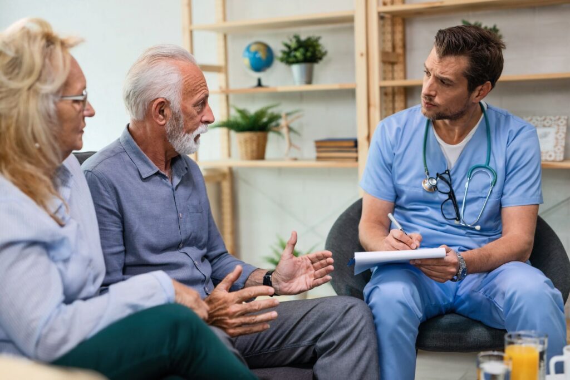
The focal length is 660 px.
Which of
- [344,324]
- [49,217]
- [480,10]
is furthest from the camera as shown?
[480,10]

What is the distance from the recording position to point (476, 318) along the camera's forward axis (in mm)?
1979

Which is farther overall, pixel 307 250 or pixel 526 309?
pixel 307 250

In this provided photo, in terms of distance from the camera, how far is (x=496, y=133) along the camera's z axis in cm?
216

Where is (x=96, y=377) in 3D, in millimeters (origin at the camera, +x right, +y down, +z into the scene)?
(-306, 303, 1072)

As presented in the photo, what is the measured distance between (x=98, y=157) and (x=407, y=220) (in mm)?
1032

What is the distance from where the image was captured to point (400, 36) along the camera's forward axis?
130 inches

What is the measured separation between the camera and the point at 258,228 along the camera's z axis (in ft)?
12.8

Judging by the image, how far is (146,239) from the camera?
5.60 ft

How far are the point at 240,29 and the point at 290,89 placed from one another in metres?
0.49

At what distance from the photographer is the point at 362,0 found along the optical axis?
3.10 m

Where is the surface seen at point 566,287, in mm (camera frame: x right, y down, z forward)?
(843, 291, 1983)

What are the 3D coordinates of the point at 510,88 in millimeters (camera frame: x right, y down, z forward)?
(1073, -485, 3160)

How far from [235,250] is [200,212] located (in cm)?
212

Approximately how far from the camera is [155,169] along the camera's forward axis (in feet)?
5.80

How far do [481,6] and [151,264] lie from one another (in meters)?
2.09

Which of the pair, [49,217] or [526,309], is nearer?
[49,217]

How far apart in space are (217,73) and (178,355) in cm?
273

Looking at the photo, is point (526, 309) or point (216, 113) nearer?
point (526, 309)

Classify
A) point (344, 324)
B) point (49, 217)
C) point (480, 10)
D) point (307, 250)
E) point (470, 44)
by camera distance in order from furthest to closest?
point (307, 250)
point (480, 10)
point (470, 44)
point (344, 324)
point (49, 217)

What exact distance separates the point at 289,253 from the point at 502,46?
3.43 ft

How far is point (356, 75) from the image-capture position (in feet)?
10.3

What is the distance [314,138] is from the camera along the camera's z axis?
364cm
